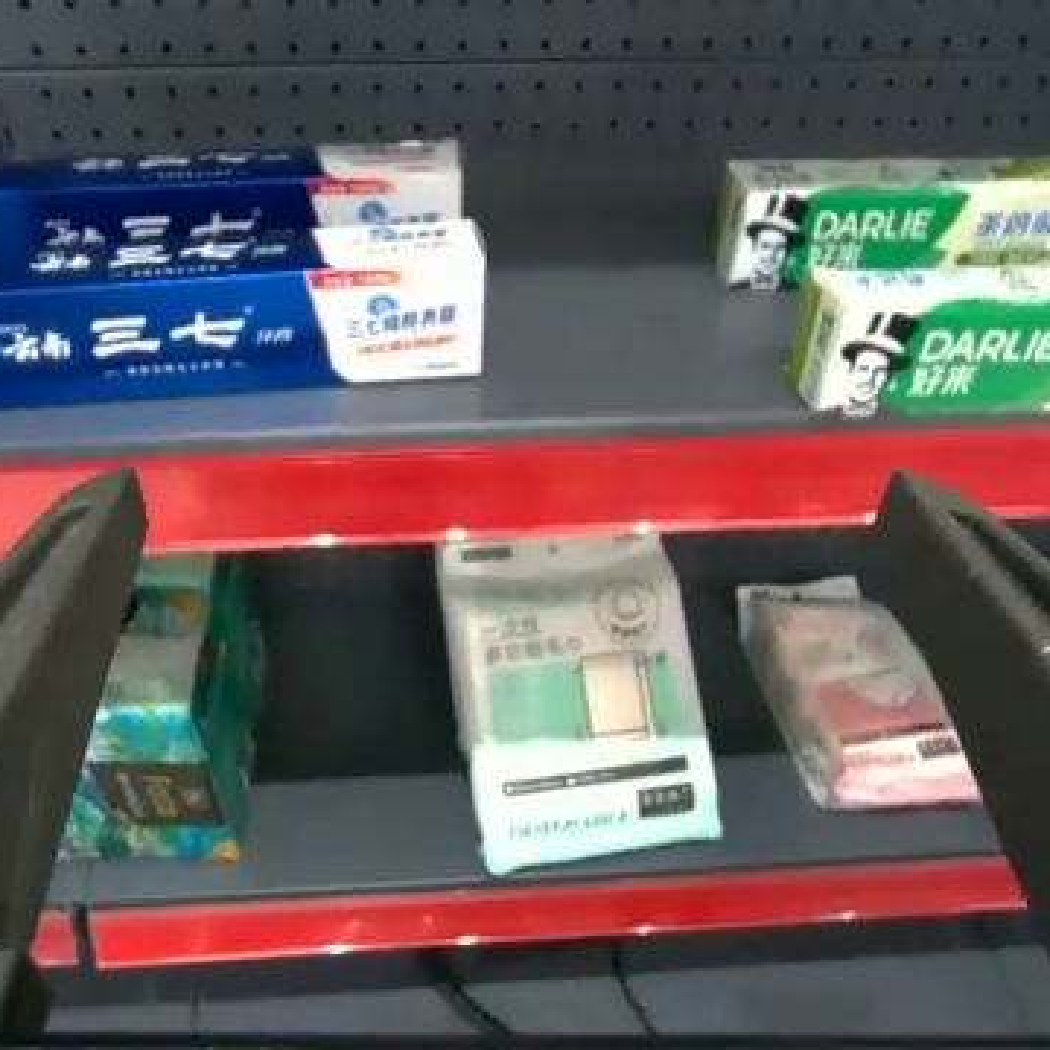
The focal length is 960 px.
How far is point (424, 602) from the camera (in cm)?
86.5
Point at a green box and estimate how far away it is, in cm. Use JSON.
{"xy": [158, 803], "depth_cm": 61.5}
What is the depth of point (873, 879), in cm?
69.1
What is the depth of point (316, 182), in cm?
44.3
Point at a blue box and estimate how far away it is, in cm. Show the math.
Pixel: (293, 307)
Opposite edges: (191, 241), (200, 392)
Size in pixels = sqrt((200 - 191)^2 + (392 - 241)^2) = 151 px
Actual size: about 6.2 cm
Depth = focal length * actual size / size in pixels = 960 * 6.2 / 151 = 39.4 cm
